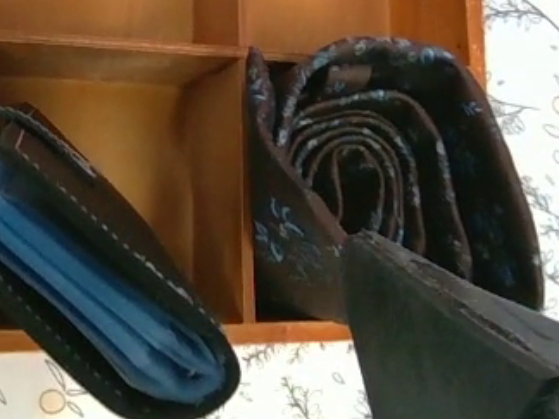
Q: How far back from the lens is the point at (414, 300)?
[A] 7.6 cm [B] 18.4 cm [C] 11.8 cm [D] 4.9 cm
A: C
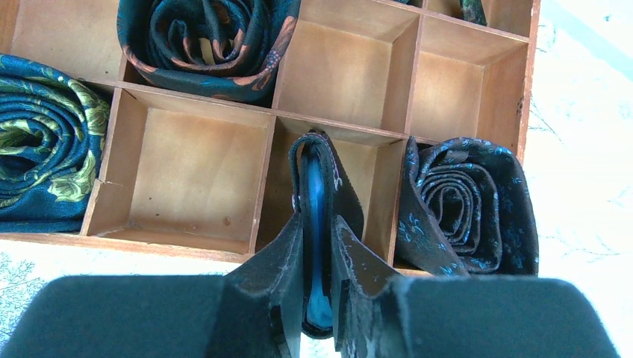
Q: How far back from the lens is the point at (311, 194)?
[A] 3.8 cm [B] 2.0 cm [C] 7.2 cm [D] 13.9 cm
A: D
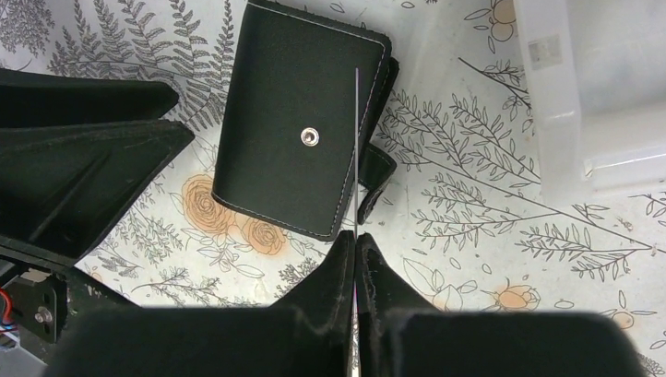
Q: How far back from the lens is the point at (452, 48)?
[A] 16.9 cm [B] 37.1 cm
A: A
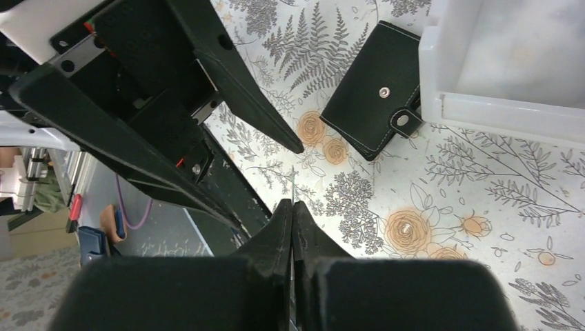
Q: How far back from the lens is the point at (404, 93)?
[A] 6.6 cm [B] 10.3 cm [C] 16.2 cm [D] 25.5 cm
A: D
